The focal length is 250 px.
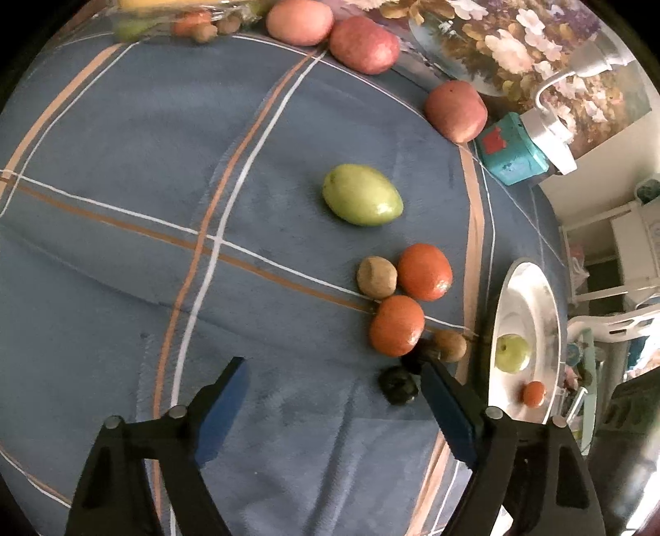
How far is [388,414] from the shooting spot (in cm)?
15.7

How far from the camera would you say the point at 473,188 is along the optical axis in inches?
9.32

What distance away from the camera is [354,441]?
0.472 ft

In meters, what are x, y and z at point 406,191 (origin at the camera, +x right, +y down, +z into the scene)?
(0.059, -0.080, 0.190)

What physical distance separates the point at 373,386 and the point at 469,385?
0.353ft

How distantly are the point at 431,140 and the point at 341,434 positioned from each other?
0.921 feet

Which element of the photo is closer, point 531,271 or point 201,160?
point 201,160

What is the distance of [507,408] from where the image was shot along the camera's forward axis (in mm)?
227

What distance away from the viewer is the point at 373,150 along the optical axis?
0.183 metres

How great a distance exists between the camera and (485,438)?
0.064 meters

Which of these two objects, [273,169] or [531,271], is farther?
[531,271]

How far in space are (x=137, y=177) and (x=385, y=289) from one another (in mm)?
171

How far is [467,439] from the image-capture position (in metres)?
0.067

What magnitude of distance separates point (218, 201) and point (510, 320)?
1.013ft

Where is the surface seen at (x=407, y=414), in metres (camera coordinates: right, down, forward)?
(0.053, 0.091, 0.163)

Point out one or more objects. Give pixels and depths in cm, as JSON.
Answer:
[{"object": "plate", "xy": [548, 297], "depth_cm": 25.8}, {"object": "green mango", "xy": [362, 194], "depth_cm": 13.8}, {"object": "teal box", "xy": [512, 149], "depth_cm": 23.3}]

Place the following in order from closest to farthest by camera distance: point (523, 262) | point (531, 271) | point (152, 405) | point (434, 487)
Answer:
1. point (152, 405)
2. point (434, 487)
3. point (523, 262)
4. point (531, 271)

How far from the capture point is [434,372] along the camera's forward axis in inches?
4.10
